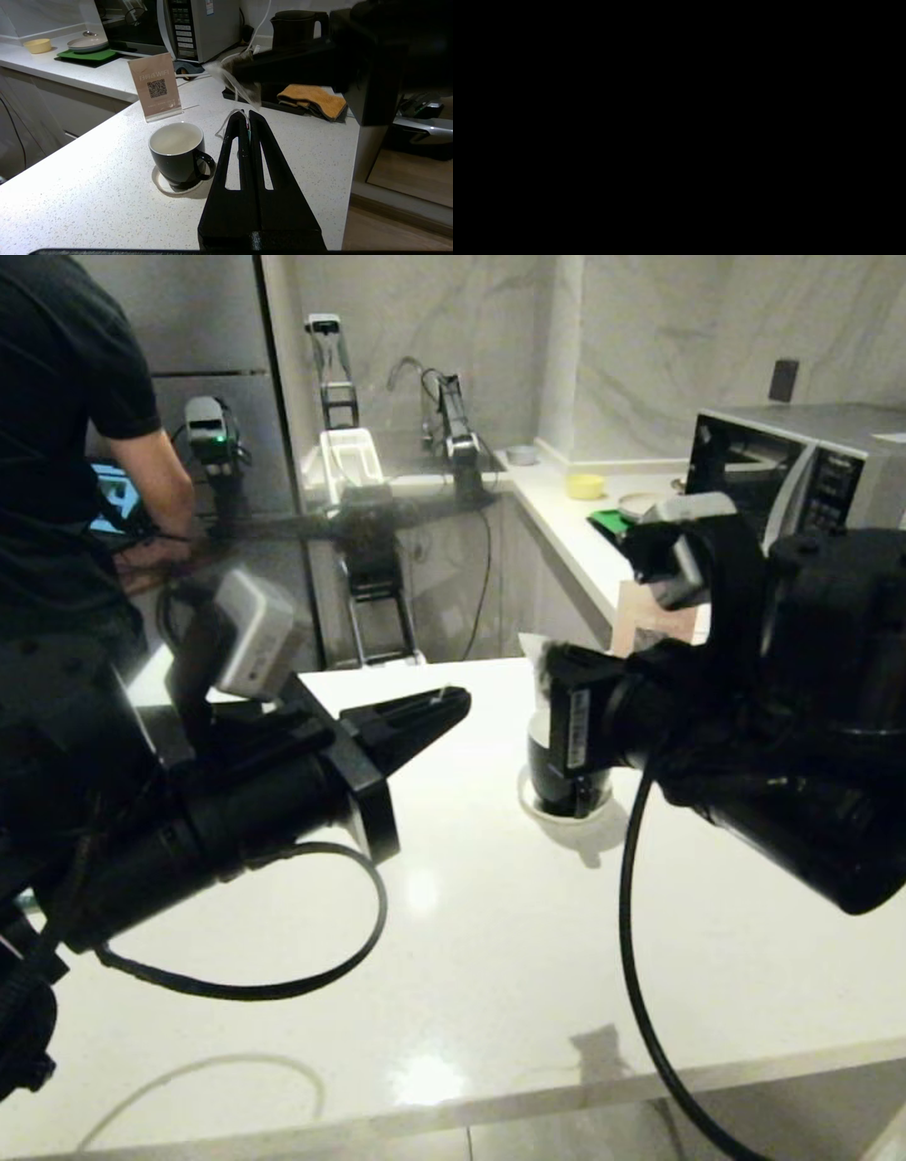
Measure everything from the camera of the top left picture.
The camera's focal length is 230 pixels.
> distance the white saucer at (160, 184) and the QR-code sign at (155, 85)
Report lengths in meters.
The distance is about 0.259m.
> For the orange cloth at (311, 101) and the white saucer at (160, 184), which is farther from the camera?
The orange cloth, I'd say.
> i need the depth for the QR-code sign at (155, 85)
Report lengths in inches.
Estimated at 22.4in.
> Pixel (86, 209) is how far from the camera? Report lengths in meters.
Estimated at 0.386m.
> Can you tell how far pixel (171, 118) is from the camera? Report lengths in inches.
Pixel (171, 118) sits about 23.7in away.
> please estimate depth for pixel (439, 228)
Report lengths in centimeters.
Close to 104.4cm.
